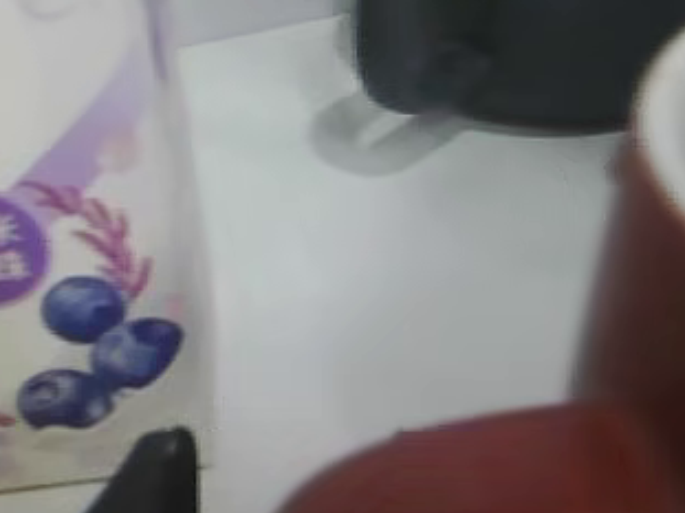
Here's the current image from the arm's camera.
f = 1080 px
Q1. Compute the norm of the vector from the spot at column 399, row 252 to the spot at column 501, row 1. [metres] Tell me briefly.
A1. The distance is about 0.064 m.

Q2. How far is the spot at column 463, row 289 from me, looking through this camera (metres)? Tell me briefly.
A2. Around 0.209 m.

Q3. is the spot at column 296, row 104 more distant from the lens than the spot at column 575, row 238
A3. yes

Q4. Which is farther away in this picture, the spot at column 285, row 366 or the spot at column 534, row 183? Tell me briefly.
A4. The spot at column 534, row 183 is the more distant one.

